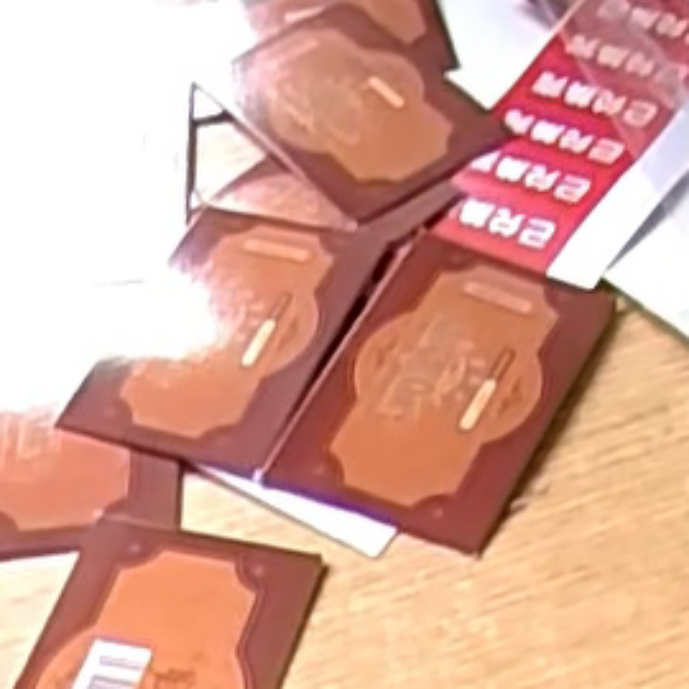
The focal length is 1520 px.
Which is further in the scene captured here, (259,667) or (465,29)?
(465,29)

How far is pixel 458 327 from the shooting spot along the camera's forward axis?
36.9 centimetres

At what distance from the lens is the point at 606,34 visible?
1.477 ft

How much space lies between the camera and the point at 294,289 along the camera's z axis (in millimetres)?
389

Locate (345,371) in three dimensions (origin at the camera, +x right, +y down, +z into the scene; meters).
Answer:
(0.000, 0.007, 0.363)

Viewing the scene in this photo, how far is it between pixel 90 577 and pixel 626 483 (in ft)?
0.395

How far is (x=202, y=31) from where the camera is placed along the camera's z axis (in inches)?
19.59

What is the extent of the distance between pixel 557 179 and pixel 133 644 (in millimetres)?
171

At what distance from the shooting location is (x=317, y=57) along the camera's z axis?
45.7 cm

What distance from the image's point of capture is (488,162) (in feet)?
1.368

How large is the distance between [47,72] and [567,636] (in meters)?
0.338

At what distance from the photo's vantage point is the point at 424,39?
1.523ft

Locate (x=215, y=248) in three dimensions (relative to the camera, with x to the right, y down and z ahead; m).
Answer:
(-0.033, -0.024, 0.404)

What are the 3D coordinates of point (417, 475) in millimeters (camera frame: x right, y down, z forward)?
(16, 30, 342)

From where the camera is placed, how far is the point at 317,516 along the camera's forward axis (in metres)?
0.340

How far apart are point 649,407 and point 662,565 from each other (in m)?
0.047

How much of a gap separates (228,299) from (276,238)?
0.085 feet

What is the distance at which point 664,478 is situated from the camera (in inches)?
13.24

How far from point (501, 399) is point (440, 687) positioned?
77 millimetres
